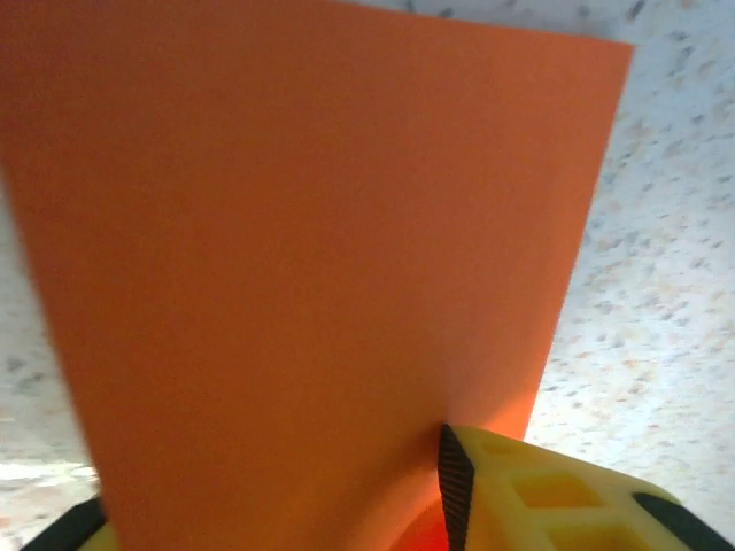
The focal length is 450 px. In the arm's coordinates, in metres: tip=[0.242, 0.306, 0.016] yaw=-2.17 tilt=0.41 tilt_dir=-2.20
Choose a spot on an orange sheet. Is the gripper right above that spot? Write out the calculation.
Orange sheet: at (302, 212)
Where the gripper would land: (375, 447)
Gap right in the picture ≈ -0.011 m
Gap up in the picture ≈ 0.053 m
Picture right, in the arm's axes = (cos(yaw), sin(yaw)) = (cos(-2.17), sin(-2.17)) = (-0.564, -0.826)
Picture up, in the arm's axes = (-sin(yaw), cos(yaw)) = (0.826, -0.564)
Move = gap right * picture right + gap up * picture up = -0.011 * (-0.564, -0.826) + 0.053 * (0.826, -0.564) = (0.050, -0.021) m
Target = tip + move = (0.242, 0.306) + (0.050, -0.021) = (0.292, 0.285) m
Distance to move = sqrt(0.050^2 + (-0.021)^2) = 0.054 m
Lined up (within 0.02 m)? 0.054 >= 0.02, so no
